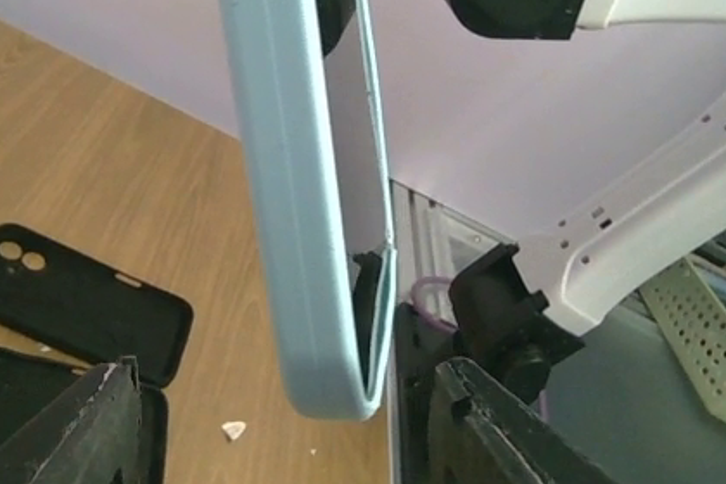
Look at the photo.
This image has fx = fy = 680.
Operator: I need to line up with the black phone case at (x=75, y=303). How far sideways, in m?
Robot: Estimate: 0.136 m to the left.
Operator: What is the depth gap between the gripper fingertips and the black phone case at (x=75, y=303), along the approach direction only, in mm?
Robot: 296 mm ahead.
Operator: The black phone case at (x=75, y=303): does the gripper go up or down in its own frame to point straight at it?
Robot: Move down.
